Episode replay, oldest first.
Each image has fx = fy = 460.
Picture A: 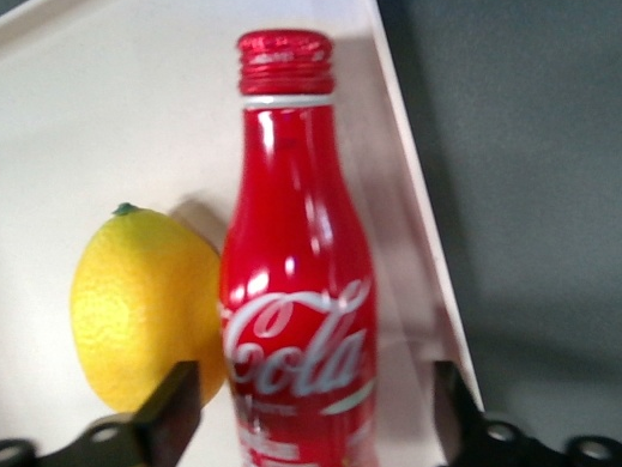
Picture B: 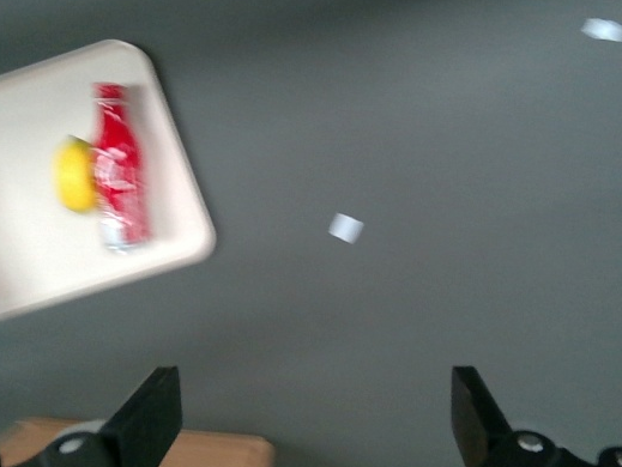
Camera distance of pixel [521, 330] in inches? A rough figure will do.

23 inches

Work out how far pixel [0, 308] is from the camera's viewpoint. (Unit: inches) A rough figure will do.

24 inches

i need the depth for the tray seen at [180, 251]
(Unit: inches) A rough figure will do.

23 inches

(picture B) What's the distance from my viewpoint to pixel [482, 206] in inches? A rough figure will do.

22 inches

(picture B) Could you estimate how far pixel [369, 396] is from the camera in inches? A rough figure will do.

25 inches

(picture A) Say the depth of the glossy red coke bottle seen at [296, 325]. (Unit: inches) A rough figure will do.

5 inches

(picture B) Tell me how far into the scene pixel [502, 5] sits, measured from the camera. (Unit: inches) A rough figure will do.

20 inches

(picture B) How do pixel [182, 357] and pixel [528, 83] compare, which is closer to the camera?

pixel [528, 83]

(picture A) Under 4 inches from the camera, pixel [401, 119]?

nope

